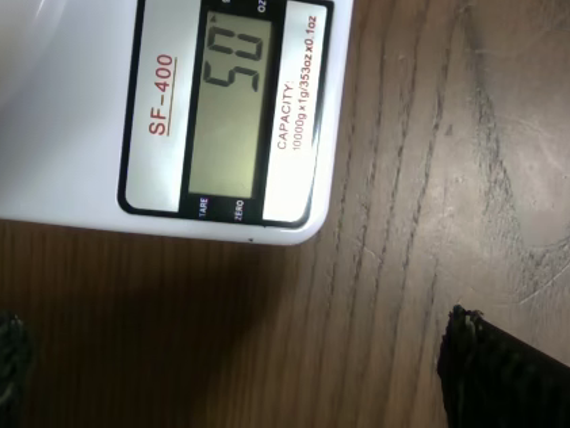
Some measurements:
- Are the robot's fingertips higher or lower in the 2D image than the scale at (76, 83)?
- In the 2D image, the robot's fingertips appear lower than the scale at (76, 83).
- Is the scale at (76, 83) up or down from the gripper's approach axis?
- Move the gripper up.
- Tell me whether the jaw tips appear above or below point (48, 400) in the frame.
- In the frame, the jaw tips are above point (48, 400).
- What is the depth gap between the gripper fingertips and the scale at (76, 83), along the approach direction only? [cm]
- 4.9 cm or so.
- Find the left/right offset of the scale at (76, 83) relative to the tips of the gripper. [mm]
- Probably 44 mm to the left.
